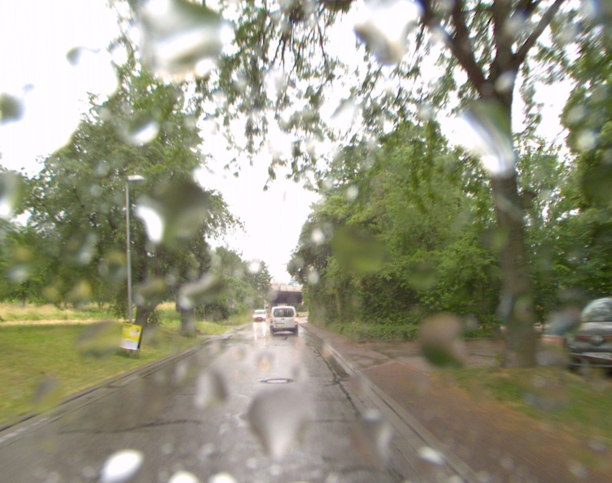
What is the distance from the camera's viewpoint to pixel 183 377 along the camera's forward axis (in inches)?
454

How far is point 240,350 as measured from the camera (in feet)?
62.0

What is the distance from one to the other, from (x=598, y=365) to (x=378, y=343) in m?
11.9

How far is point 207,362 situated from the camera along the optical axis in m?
14.7

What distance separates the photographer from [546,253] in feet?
71.9

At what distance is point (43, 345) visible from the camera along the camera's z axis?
1484 cm

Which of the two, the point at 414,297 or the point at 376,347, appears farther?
the point at 414,297

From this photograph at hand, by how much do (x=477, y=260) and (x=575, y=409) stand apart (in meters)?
13.9

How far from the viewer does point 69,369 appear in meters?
12.4

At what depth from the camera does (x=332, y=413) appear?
7.13m

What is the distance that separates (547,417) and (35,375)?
32.8 feet

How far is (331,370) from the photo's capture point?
12.8m

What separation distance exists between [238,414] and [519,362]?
515cm

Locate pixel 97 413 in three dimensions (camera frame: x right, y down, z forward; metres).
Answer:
(-3.34, 2.70, 7.66)

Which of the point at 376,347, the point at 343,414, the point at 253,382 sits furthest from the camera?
the point at 376,347

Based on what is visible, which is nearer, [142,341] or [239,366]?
[239,366]

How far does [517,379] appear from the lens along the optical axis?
8.59m

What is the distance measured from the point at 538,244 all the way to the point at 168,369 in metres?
15.7

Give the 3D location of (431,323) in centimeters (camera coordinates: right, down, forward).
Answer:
(521, 348, 2159)

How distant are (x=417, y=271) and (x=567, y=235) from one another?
6.01 m

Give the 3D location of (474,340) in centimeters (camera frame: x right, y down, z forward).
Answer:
(628, 374, 1939)

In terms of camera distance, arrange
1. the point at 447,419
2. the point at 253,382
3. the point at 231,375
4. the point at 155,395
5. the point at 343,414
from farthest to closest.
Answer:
the point at 231,375, the point at 253,382, the point at 155,395, the point at 343,414, the point at 447,419

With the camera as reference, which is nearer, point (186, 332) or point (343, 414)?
point (343, 414)
